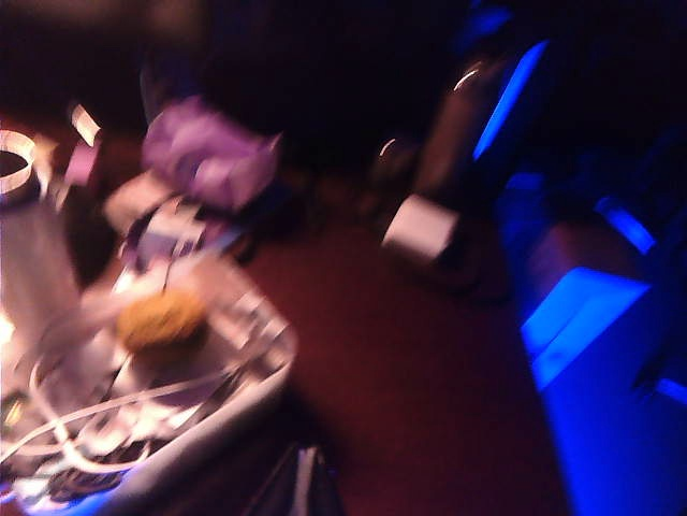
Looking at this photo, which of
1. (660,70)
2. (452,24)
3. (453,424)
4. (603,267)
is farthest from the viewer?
(660,70)

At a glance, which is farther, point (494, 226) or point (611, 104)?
point (611, 104)

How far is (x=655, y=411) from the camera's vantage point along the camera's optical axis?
149.0cm

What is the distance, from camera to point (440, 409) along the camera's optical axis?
1.709 feet

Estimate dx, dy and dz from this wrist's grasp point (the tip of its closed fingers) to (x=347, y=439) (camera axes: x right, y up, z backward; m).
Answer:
(0.004, -0.138, -0.383)

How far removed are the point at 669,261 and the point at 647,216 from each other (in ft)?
0.662

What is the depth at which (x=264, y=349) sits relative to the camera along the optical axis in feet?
1.392

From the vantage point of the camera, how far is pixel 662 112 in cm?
171.1

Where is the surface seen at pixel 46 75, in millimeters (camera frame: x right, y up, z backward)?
(-423, 254, -676)

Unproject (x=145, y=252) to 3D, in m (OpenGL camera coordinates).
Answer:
(-0.235, 0.008, -0.554)

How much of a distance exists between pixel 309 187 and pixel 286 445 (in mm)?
368

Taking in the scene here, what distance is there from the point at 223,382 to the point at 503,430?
0.301m

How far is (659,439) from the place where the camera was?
4.694ft

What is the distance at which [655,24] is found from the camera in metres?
1.720

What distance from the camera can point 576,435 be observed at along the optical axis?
1.393 meters

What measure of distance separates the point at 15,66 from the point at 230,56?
0.287 metres

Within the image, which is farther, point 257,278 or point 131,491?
point 257,278

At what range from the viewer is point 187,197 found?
2.010 feet

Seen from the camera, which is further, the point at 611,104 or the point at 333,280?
the point at 611,104

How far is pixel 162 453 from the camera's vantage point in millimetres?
358

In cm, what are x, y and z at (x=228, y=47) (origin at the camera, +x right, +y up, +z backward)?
(-18.4, 31.3, -72.5)

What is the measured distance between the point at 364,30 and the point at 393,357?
530 millimetres

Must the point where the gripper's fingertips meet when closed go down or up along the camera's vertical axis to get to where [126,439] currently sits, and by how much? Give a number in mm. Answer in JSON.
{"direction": "down", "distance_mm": 99}

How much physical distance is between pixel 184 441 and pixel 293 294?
235 mm

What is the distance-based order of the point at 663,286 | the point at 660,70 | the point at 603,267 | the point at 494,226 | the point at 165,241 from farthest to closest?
the point at 663,286, the point at 660,70, the point at 494,226, the point at 603,267, the point at 165,241

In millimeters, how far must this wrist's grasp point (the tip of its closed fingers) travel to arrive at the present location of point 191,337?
326

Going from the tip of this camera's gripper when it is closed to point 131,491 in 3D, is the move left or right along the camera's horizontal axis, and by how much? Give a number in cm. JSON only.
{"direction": "left", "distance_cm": 15.5}
